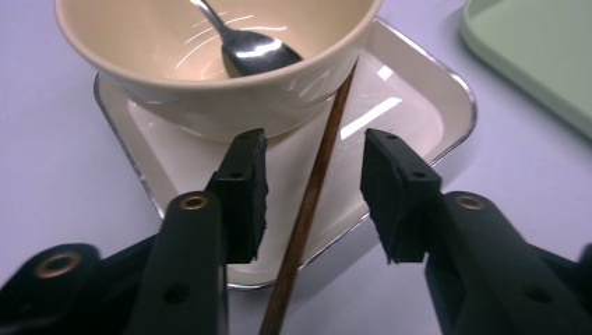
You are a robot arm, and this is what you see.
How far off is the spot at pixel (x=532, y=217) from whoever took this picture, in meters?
Roughly 0.137 meters.
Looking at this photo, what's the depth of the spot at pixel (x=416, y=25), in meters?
Roughly 0.200 meters.
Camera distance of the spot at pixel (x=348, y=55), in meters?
Roughly 0.105 meters.
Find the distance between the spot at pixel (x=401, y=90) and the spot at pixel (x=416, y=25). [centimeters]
Roughly 6.2 centimeters.
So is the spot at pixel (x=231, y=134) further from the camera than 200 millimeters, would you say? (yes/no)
No.
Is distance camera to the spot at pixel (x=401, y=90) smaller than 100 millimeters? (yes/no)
No.
